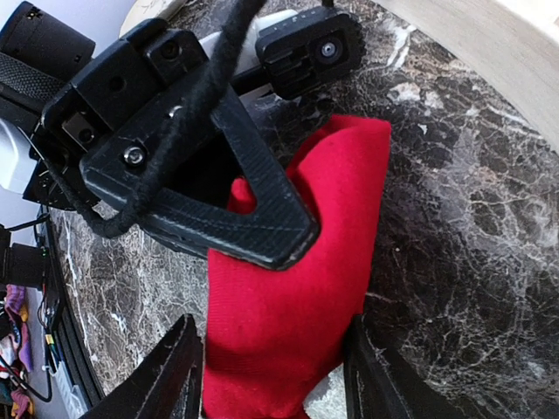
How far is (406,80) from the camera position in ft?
0.430

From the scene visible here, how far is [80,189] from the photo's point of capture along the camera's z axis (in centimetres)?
18.7

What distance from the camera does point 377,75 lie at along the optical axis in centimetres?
14.1

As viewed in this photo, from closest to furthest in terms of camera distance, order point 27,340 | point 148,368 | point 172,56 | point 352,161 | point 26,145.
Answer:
point 148,368 → point 352,161 → point 172,56 → point 26,145 → point 27,340

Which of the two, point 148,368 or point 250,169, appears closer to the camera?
point 148,368

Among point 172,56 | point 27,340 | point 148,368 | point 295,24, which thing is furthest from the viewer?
point 27,340

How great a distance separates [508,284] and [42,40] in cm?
24.6

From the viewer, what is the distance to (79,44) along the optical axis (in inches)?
5.12

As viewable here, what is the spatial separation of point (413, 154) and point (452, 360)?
9.0cm

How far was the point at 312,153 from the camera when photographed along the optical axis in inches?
3.15

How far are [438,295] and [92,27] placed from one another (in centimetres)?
62.2

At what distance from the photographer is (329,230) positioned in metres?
0.072

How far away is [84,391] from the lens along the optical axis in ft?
0.812

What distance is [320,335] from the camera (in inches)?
2.76

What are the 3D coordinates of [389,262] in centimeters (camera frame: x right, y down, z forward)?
(5.0, 2.2, 11.9)

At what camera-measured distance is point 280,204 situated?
77mm

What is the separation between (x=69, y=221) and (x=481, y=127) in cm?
45.2

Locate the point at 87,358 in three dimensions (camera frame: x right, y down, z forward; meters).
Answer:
(-0.195, 0.158, 0.252)

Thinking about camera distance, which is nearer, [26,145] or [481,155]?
[481,155]

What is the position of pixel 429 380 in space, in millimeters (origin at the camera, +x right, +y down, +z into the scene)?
(64, 68, 96)

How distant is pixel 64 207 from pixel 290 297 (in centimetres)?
21.9

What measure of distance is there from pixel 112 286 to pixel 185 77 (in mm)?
215
